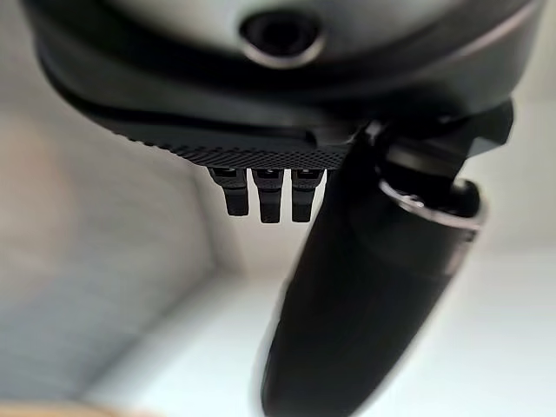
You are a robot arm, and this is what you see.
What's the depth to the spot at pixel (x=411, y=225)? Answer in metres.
0.063 metres.
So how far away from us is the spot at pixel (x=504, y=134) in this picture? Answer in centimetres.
6.2 centimetres.
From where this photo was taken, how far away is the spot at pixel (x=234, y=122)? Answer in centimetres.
6.2 centimetres.
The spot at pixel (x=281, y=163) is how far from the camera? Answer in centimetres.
8.6 centimetres.
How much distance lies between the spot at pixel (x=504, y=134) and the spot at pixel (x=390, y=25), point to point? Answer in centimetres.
3.9 centimetres.
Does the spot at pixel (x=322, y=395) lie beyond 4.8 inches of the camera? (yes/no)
No.
